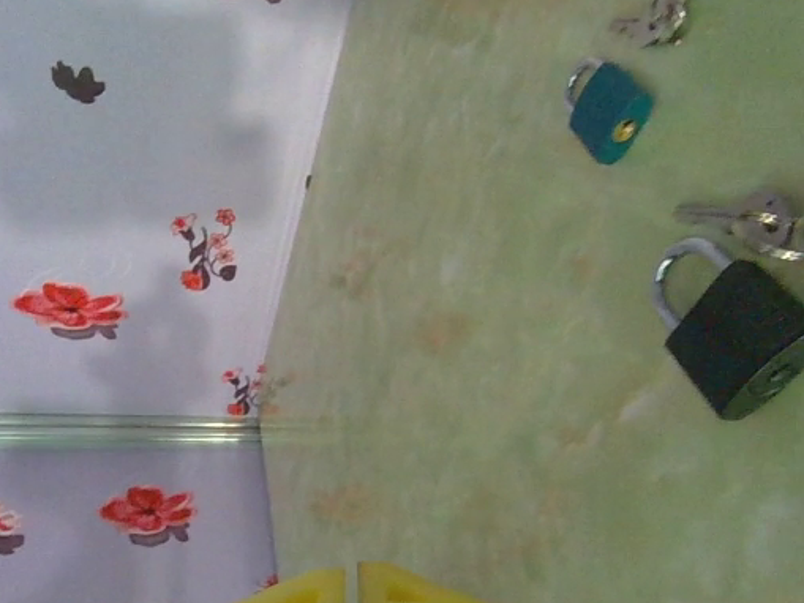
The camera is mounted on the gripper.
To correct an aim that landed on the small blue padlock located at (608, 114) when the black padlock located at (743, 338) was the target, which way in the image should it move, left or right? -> right
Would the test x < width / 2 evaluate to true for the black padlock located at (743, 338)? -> no
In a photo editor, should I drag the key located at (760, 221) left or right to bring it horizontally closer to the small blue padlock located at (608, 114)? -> left
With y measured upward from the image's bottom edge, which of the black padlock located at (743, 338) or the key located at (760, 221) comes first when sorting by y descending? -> the key
